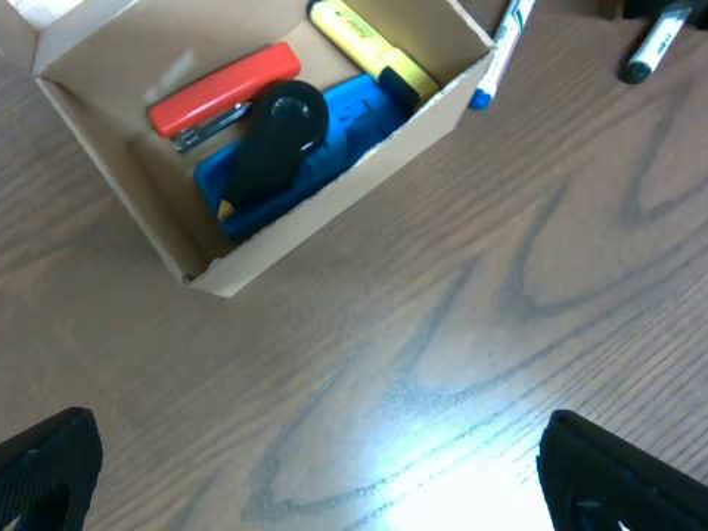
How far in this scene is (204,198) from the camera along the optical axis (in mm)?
323

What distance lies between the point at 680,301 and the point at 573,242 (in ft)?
0.25

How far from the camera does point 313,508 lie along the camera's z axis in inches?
11.79

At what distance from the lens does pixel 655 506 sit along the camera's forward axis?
67 millimetres

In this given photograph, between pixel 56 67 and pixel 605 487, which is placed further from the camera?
pixel 56 67

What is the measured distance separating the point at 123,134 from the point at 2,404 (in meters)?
0.20

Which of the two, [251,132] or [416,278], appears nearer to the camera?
[251,132]

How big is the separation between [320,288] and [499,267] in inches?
4.65

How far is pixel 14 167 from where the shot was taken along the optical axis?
0.33 metres

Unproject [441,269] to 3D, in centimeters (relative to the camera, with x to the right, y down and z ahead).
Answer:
(5.7, 0.3, 32.2)

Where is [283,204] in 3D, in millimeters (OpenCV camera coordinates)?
(-45, -39, 300)

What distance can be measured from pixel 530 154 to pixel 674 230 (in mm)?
105

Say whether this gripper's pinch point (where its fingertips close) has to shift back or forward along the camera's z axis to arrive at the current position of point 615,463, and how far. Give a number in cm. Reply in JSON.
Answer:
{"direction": "back", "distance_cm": 2.0}

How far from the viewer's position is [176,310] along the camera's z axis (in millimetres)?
314

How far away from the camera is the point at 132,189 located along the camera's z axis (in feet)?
0.79

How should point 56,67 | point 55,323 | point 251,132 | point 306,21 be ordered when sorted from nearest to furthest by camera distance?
point 56,67, point 251,132, point 55,323, point 306,21

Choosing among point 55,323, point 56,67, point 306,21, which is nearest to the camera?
point 56,67

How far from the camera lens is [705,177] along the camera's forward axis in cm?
33.5

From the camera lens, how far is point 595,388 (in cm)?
31.4

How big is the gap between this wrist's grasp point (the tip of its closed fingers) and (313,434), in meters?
0.22

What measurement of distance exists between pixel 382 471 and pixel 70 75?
0.966ft

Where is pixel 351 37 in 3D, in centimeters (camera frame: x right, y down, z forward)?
(-0.2, -15.0, 31.5)

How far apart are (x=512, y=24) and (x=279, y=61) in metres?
0.16

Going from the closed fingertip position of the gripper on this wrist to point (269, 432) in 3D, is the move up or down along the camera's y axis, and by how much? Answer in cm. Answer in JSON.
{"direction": "down", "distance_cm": 7.4}

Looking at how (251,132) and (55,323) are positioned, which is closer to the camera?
(251,132)

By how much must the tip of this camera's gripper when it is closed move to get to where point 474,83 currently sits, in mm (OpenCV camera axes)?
(71, -129, 160)

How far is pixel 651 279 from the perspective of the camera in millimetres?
325
